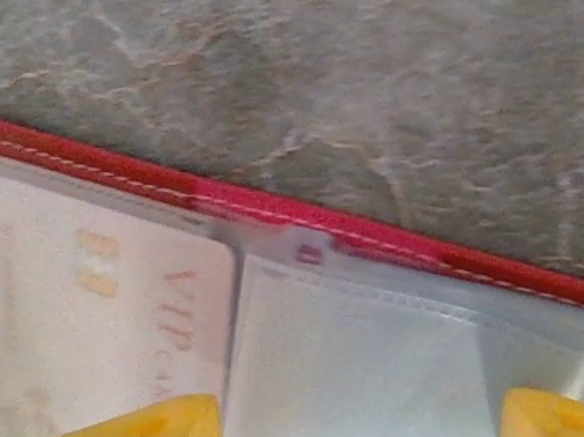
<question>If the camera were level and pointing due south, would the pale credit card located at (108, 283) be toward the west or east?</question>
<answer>east</answer>
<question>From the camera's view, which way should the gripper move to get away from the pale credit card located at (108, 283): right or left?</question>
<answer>right</answer>
